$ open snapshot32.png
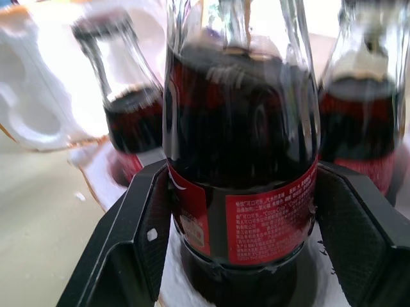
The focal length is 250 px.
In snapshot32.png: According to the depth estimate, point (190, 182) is 2.8 inches from the camera.
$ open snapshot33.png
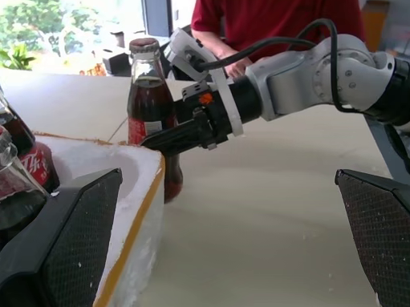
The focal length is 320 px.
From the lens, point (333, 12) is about 33.4 inches away.
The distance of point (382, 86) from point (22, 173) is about 11.5 inches.
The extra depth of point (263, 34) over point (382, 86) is 24.3 inches.
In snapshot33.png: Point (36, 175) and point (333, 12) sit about 33.9 inches from each other.
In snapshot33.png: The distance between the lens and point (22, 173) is 6.4 inches.
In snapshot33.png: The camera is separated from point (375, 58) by 11.7 inches.
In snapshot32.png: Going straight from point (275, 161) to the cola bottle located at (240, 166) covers 0.4 inches.
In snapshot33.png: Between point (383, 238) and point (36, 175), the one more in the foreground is point (383, 238).
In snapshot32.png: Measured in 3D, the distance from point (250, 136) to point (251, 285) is 2.1 inches.
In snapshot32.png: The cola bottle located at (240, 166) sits 2.5 inches from the camera.
